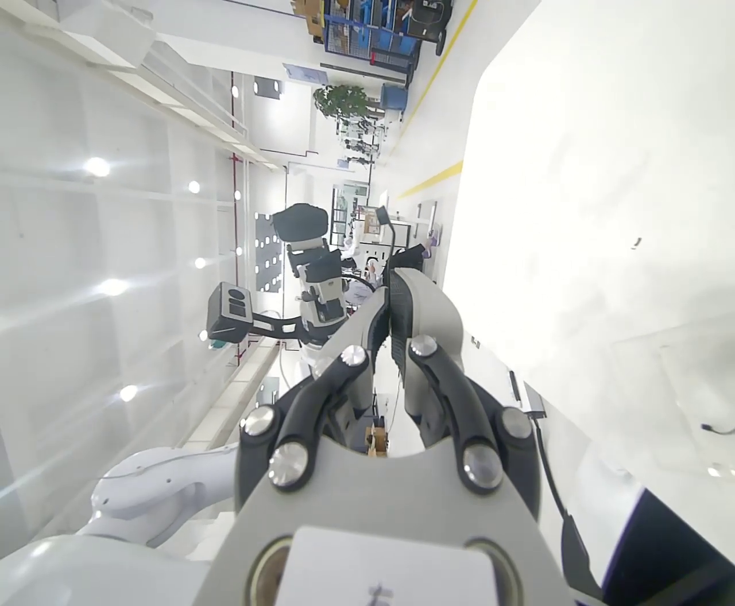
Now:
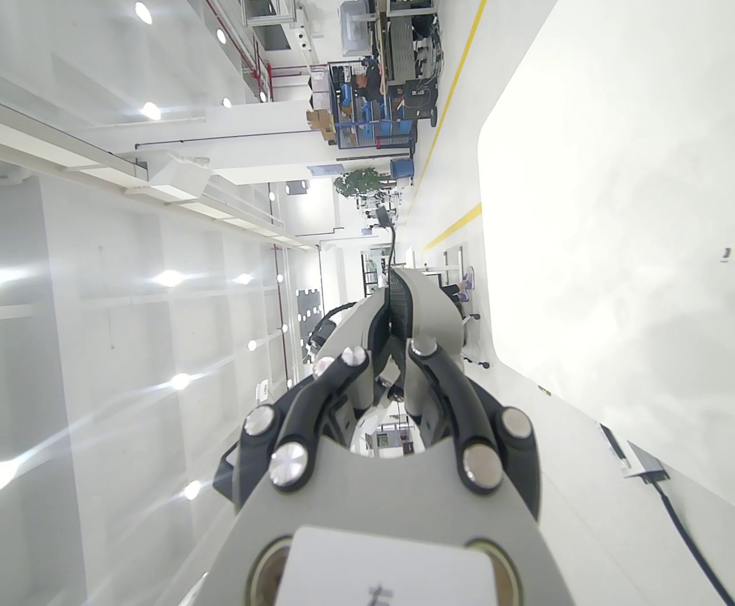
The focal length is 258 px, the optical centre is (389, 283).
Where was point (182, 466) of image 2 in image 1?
[116, 370]
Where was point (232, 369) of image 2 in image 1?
[176, 284]
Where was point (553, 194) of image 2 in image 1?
[528, 166]
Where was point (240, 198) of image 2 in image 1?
[192, 82]
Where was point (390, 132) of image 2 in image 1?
[388, 47]
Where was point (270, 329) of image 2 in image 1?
[221, 249]
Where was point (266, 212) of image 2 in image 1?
[226, 110]
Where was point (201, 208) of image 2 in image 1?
[140, 83]
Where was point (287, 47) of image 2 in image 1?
out of view
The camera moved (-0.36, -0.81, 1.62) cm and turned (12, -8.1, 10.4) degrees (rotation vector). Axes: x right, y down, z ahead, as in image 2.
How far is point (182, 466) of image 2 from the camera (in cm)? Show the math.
Match in image 1: (116, 370)
Lens distortion: small
Corrected for the turn = (116, 370) rotated by (-12, 8.1, -10.4) degrees = (183, 465)
Shift in x = 183 − 182 = 1 px, too small to triangulate
Estimated depth ≈ 410.9 cm
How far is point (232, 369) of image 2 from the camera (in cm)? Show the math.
Match in image 1: (176, 284)
Lens distortion: small
Corrected for the turn = (176, 284) rotated by (-12, 8.1, -10.4) degrees = (233, 369)
Shift in x = 233 − 232 = 1 px, too small to triangulate
Estimated depth ≈ 537.2 cm
